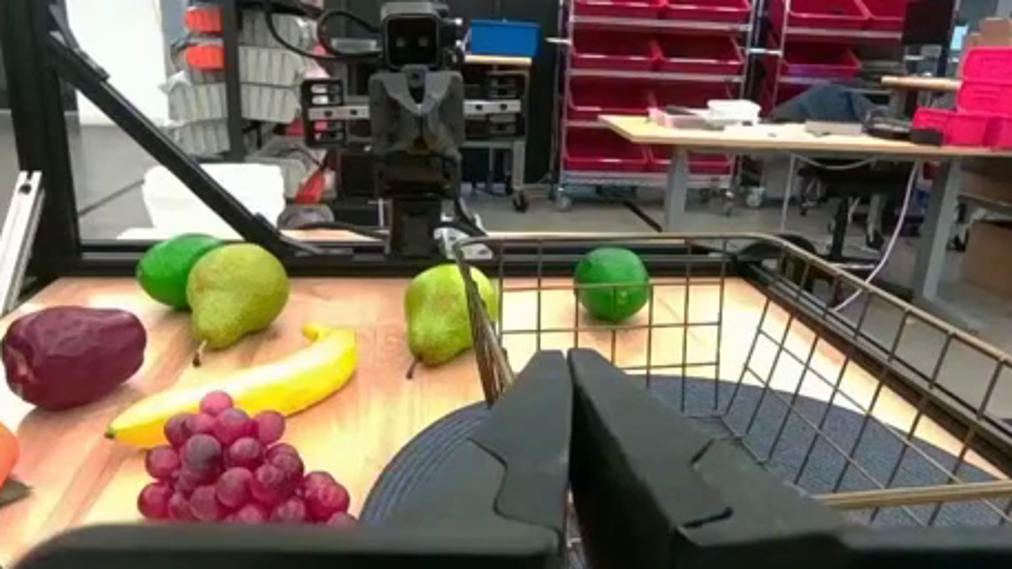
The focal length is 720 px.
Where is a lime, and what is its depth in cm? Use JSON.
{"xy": [167, 262], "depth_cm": 61.6}
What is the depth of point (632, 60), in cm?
442.1
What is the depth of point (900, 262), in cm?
342.9
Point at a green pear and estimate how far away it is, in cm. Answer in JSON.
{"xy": [235, 275], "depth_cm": 57.4}
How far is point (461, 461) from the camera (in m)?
0.069
